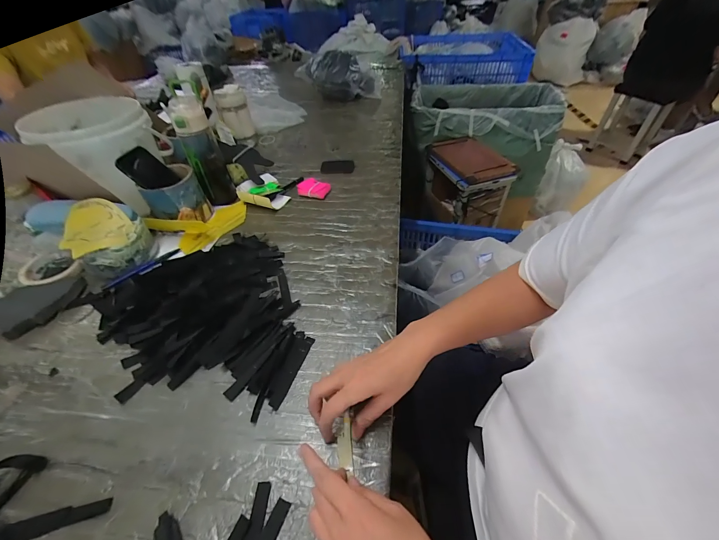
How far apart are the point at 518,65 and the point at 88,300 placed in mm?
1986

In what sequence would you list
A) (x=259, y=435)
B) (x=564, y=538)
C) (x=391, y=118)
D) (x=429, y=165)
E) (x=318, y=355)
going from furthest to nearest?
1. (x=429, y=165)
2. (x=391, y=118)
3. (x=318, y=355)
4. (x=259, y=435)
5. (x=564, y=538)

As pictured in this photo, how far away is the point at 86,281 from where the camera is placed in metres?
0.544

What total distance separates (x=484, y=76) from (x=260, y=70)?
1124mm

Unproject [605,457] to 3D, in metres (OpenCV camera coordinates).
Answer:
(0.131, 0.100, 0.162)

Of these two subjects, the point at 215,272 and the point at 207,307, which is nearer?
the point at 207,307

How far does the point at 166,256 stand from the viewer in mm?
582

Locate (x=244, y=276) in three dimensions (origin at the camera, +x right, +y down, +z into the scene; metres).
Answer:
(-0.195, 0.012, 0.518)

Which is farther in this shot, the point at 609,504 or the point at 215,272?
the point at 215,272

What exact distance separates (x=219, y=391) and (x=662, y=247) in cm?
45.5

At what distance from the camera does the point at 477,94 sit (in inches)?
62.43

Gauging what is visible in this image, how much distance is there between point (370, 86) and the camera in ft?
4.096

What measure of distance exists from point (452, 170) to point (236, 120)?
790 millimetres

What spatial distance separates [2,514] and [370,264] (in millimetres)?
527

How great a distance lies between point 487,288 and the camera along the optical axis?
39.0cm

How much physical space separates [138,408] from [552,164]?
2203 mm

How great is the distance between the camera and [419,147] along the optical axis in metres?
1.475

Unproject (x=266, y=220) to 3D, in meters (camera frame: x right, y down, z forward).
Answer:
(-0.204, -0.109, 0.667)

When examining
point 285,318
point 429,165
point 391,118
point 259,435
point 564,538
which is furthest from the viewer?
point 429,165

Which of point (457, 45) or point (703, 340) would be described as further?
point (457, 45)

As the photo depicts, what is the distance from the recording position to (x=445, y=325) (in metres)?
0.360

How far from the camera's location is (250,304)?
48.0 centimetres

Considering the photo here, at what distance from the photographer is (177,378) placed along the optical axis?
409mm
